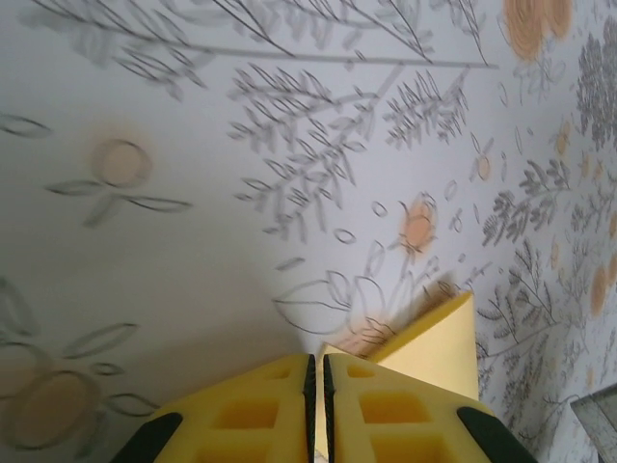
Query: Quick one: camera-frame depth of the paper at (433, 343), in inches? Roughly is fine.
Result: Approximately 5 in.
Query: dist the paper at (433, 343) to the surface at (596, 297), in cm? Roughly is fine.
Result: Roughly 23 cm.
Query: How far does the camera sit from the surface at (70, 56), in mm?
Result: The camera is 59 mm from the surface at (70, 56).
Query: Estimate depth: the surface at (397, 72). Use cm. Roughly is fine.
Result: About 11 cm.
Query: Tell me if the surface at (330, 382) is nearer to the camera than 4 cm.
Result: No
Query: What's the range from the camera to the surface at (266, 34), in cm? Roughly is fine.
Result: Approximately 8 cm.
